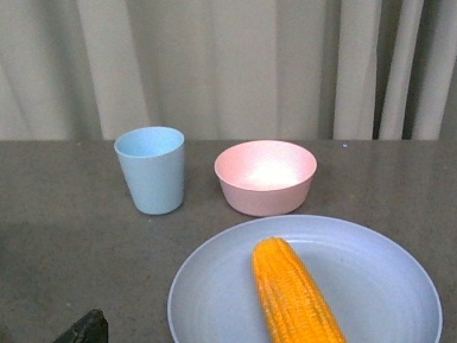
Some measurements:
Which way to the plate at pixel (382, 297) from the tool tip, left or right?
right

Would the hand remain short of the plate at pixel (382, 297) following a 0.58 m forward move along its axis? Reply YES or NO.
NO

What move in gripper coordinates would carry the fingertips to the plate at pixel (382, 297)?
0.100 m to the right, then 0.209 m down, then 0.257 m forward

